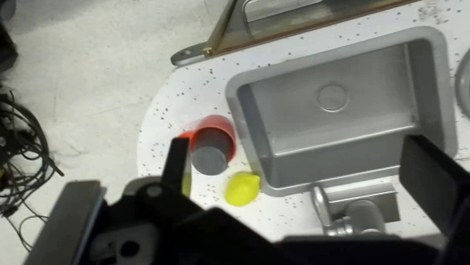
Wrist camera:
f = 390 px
(1) If a horizontal line sweeps down the photo from its top edge, which would it touch first, the lemon or the drain?
Solution: The drain.
(2) If objects were handed over in order from the top of the image to the bottom, which of the lemon or the drain would be handed over first?
Solution: The drain.
(3) Reading the image from left to right, which do you come to first, the drain or the lemon?
Solution: The lemon.
(4) Suppose you trimmed away the right half of the picture. Would most of the drain remain?
Solution: No.
(5) If something struck the grey sink seen at (369, 100) on its right as seen in the photo, would the grey sink seen at (369, 100) move toward the edge or the middle of the frame?
Solution: The middle.
